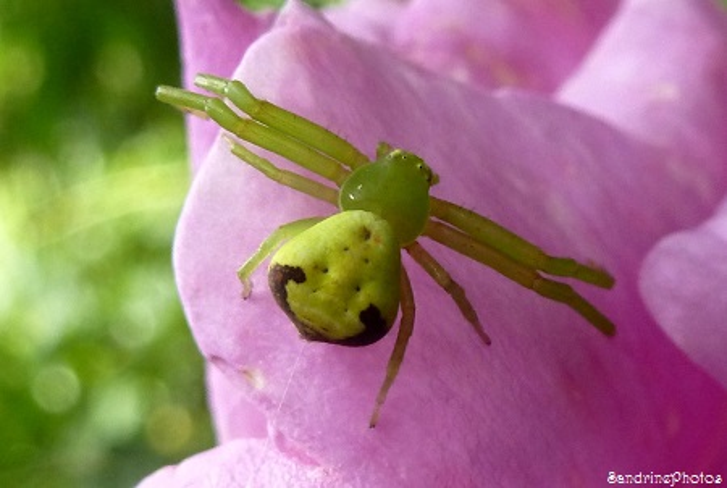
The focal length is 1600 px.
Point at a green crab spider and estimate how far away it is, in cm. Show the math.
Pixel: (367, 230)
Opposite edges: (157, 97), (613, 333)
Span in pixels = √((613 - 157)² + (333 - 97)²) = 513 px
Physical span ≈ 1.6 cm
Depth = focal length × physical span / span in pixels = 1600 × 1.6 / 513 = 5.0 cm
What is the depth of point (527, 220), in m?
0.05
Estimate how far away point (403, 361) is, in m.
0.04
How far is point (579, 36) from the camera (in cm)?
6.3
